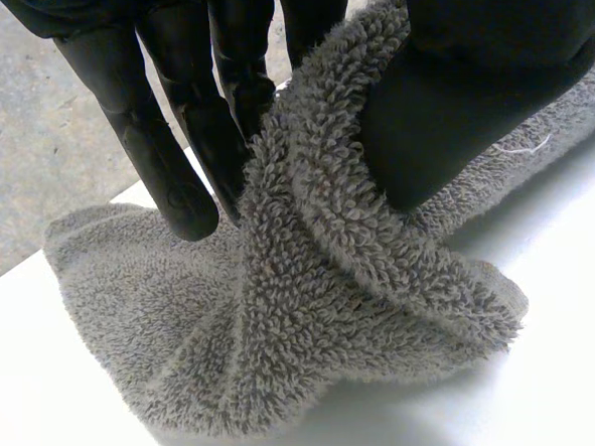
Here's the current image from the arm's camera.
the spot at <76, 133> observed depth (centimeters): 57
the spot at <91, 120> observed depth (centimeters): 58
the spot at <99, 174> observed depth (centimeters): 60
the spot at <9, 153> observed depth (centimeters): 54
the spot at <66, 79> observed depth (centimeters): 56
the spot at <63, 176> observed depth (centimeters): 58
